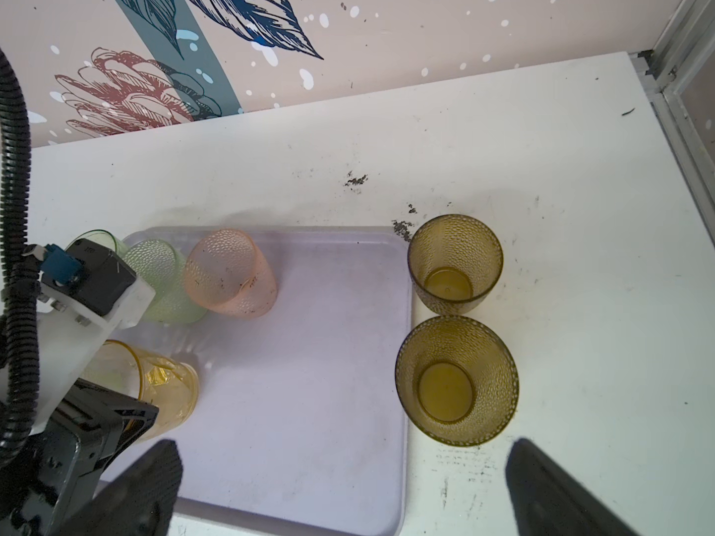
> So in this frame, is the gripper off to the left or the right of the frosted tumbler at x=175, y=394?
right
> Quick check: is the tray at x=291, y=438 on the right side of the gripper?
no
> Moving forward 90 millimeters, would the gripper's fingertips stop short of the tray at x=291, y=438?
yes
